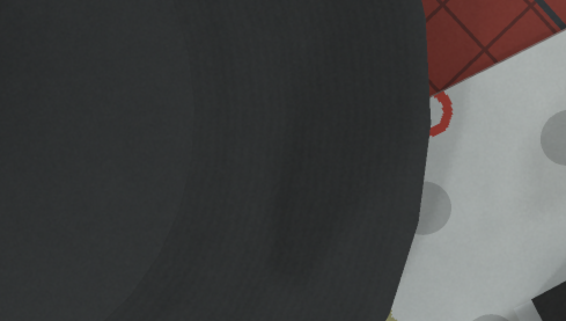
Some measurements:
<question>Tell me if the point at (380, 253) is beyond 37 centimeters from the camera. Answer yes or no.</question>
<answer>No</answer>
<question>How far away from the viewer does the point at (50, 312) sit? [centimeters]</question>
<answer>Approximately 21.1 centimeters.</answer>
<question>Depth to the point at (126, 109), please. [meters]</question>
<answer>Looks like 0.198 meters.</answer>
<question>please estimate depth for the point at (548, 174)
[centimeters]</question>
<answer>It's roughly 19.5 centimeters from the lens.</answer>
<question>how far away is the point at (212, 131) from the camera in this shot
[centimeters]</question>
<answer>It's roughly 19.5 centimeters from the lens.</answer>
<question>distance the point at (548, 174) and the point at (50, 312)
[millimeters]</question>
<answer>Estimated: 126 millimeters.</answer>
